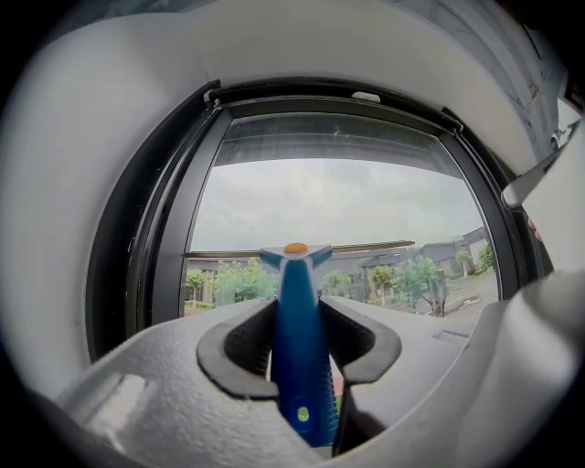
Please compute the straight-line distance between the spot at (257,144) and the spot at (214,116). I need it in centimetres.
12.8 centimetres
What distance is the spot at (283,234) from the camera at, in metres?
0.228 metres
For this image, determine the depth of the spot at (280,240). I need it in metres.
0.224 metres
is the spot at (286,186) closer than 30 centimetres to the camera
yes
